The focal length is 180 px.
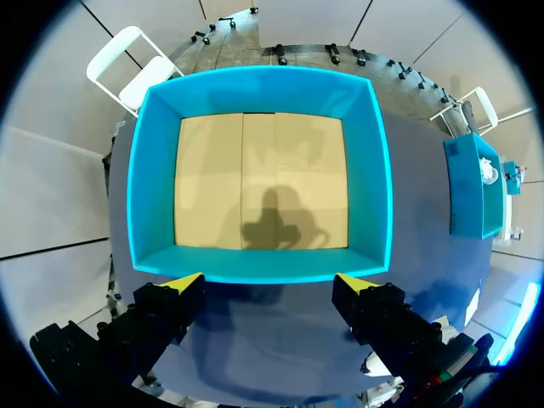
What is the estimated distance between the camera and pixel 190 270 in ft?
0.70

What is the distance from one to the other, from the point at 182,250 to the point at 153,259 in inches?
2.95

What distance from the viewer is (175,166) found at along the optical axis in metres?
0.34

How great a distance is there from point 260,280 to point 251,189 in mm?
185

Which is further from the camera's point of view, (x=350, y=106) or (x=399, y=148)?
(x=399, y=148)

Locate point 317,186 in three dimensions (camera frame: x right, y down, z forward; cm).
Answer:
(9.2, -4.2, 34.1)

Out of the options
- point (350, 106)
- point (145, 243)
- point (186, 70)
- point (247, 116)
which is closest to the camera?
point (145, 243)

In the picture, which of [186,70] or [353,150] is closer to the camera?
[353,150]

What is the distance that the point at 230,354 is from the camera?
0.34 m

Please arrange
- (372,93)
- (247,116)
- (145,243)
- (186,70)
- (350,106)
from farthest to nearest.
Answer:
1. (186,70)
2. (247,116)
3. (350,106)
4. (145,243)
5. (372,93)

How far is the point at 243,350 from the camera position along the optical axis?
34.3cm

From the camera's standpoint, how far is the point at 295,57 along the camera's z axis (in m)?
1.14

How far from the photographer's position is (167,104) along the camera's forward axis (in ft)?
0.86

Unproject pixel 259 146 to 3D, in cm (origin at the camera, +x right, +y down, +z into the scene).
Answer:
(-2.1, -12.1, 34.0)

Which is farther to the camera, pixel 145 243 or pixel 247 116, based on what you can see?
pixel 247 116

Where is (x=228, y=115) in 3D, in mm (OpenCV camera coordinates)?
(-89, -197, 337)

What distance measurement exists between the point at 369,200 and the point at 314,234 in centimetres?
12.8

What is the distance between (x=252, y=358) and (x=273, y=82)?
0.60 m

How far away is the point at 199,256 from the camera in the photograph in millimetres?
278

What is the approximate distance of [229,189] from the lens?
1.116 feet

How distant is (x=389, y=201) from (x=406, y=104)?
5.915ft

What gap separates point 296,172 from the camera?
0.34 m

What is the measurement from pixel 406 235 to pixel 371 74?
1673mm
